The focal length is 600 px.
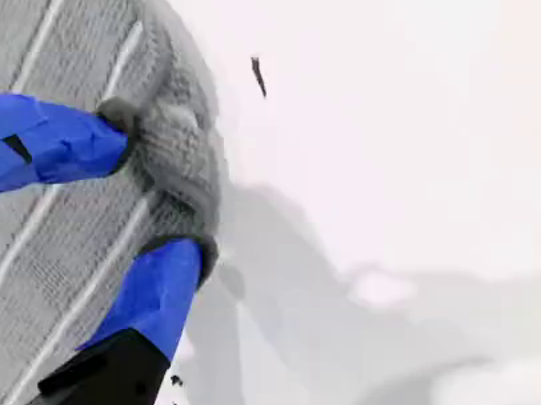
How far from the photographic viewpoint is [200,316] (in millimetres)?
159

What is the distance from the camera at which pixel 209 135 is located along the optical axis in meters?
0.148

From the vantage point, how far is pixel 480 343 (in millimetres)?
133

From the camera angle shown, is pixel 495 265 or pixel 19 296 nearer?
pixel 495 265

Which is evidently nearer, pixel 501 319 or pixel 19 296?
pixel 501 319

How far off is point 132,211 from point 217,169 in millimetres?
26

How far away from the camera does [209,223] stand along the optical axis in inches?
5.95

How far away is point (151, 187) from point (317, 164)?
1.73 inches

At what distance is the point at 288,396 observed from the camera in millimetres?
152

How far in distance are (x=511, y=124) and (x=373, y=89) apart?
0.093 ft

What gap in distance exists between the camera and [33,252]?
0.172m

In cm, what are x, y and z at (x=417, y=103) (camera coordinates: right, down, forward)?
(3.1, -2.1, 12.9)

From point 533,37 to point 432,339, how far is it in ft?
0.217

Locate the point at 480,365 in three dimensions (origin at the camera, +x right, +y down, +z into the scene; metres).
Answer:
(0.045, 0.035, 0.134)

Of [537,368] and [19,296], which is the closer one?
[537,368]

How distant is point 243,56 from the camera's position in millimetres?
141

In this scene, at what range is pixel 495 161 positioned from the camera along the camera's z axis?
12.5 cm

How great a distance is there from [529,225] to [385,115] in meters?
0.037

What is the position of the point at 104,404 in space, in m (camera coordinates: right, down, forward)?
(-0.026, 0.032, 0.095)

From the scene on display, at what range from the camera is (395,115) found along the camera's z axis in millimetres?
131
